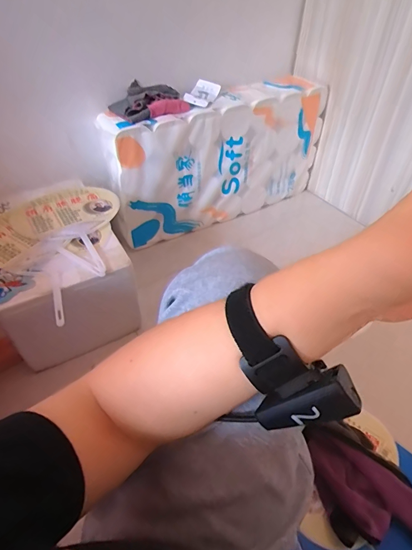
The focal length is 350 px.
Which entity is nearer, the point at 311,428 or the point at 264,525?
the point at 264,525

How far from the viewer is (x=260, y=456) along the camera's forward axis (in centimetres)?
30.1

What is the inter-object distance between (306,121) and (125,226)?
590 mm

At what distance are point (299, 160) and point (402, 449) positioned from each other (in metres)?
0.798

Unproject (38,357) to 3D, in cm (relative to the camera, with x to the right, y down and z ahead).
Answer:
(-32.4, 15.8, 67.0)

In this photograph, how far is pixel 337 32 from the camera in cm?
90.2

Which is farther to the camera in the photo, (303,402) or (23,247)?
(23,247)

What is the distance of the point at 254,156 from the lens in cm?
96.1

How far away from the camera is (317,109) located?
0.995 m

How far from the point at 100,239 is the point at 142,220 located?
0.225 meters

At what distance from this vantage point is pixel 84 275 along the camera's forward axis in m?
0.618

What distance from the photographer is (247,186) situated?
1.017 m

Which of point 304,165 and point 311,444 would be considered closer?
point 311,444

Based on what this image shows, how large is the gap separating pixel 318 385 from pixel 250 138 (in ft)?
2.660

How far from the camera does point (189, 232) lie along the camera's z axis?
3.321ft

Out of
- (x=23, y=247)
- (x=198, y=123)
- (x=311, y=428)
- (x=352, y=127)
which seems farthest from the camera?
(x=352, y=127)

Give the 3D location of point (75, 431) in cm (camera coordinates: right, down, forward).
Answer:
(-9.5, 11.4, 25.4)

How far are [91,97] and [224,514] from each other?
0.861 metres

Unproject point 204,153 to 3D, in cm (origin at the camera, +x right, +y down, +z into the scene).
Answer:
(-0.3, -30.6, 88.1)

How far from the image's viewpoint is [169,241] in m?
0.991

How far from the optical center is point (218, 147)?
0.893 meters

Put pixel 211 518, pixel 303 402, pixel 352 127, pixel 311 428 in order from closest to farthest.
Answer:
pixel 303 402 → pixel 211 518 → pixel 311 428 → pixel 352 127

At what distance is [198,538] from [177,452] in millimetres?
82
